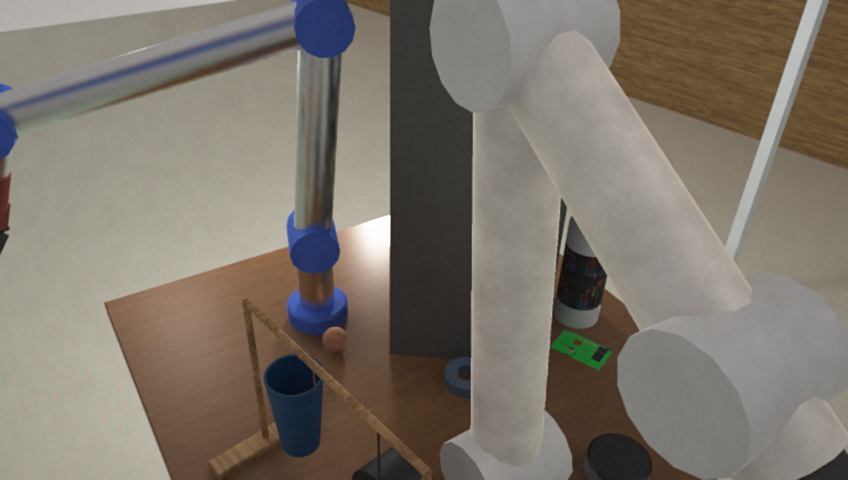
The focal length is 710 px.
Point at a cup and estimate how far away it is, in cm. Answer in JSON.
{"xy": [295, 409], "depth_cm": 78.3}
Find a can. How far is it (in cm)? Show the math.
Pixel: (617, 459)
Edge pixels: (586, 456), (649, 456)
Apparent size = 649 − 586 = 63 px
True size ≈ 8.4 cm
Distance = focal length × true size ÷ apparent size = 710 × 8.4 ÷ 63 = 94.7 cm
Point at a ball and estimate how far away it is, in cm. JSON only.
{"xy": [335, 339], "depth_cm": 111.0}
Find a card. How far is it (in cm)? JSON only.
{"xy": [581, 349], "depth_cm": 115.5}
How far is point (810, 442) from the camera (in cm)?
45.2
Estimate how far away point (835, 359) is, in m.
0.473
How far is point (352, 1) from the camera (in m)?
5.321
